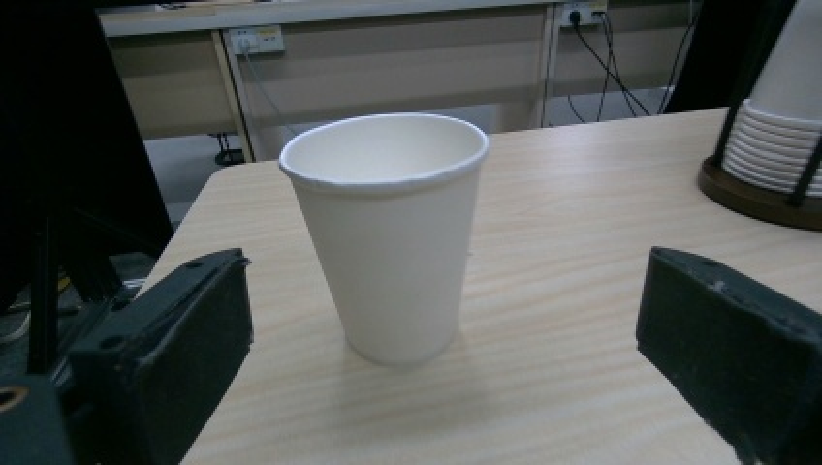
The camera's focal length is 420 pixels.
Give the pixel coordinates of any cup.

(392, 233)

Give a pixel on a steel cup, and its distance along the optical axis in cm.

Not visible

